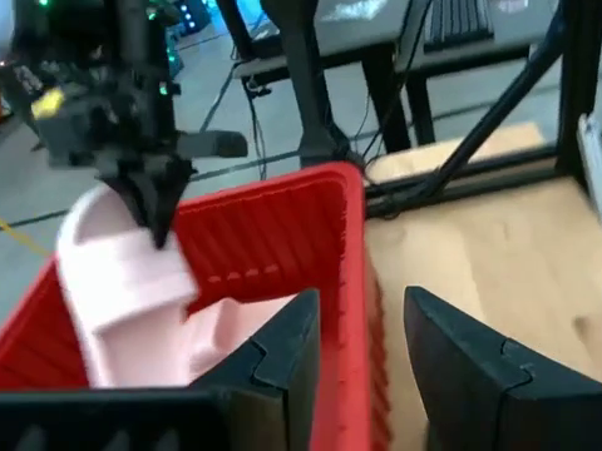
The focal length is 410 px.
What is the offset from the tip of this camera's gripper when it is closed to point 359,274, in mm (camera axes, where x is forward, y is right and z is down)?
(251, 36, 24)

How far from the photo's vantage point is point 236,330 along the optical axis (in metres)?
0.567

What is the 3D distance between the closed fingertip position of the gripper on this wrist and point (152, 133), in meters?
0.280

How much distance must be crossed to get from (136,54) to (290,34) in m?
0.291

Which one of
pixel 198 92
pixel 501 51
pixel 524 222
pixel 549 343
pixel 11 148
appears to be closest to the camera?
pixel 549 343

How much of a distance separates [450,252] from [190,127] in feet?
11.569

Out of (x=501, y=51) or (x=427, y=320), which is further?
(x=501, y=51)

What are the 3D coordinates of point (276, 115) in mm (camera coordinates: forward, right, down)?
(3369, -197, -903)

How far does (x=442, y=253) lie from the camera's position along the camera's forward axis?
60.7 cm

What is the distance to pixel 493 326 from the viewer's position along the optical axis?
494 millimetres

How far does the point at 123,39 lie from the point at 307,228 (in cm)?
30.6

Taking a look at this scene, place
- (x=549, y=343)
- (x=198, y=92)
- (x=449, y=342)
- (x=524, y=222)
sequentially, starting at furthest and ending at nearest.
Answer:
(x=198, y=92) → (x=524, y=222) → (x=549, y=343) → (x=449, y=342)

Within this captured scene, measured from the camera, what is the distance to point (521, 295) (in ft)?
1.674

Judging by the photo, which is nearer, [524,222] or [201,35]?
[524,222]

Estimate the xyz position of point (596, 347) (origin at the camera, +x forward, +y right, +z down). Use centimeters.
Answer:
(43.1, 33.1, 13.7)

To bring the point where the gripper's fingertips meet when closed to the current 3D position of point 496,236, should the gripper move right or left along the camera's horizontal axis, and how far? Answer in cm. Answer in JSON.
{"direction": "right", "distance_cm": 27.8}

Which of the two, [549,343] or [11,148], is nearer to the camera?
[549,343]

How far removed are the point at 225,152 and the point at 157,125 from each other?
0.208 ft

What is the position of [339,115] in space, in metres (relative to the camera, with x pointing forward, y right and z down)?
(3.029, 0.289, -0.819)

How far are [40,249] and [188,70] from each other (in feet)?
9.766

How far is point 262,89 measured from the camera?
1224 millimetres

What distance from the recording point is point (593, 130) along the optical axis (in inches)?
21.72

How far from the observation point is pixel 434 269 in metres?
0.590

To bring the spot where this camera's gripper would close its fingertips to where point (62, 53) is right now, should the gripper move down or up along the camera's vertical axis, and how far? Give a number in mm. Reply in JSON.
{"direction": "up", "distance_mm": 145}

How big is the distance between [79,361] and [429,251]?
20.22 inches

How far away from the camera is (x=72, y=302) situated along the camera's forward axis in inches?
13.44

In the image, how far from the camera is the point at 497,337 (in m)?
0.072
